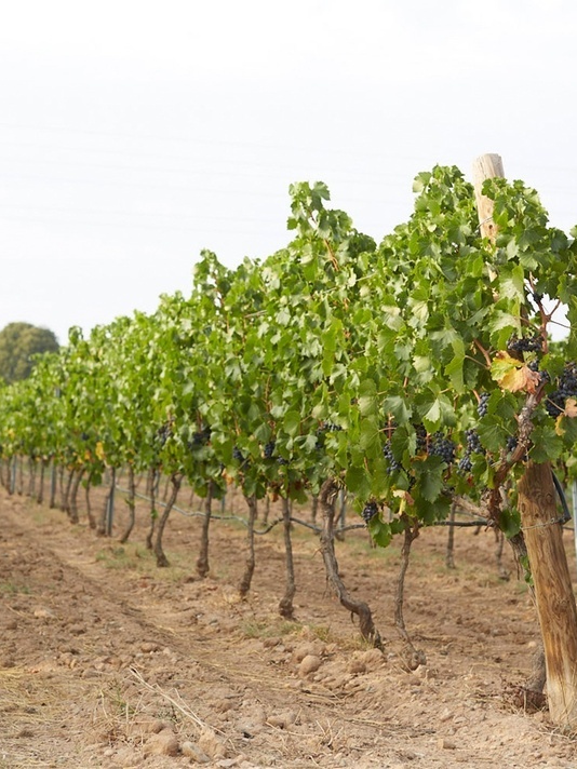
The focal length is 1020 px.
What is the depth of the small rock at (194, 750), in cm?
452.7
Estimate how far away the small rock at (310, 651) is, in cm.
752.9
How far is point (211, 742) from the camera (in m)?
4.62
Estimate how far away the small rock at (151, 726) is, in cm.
490.0
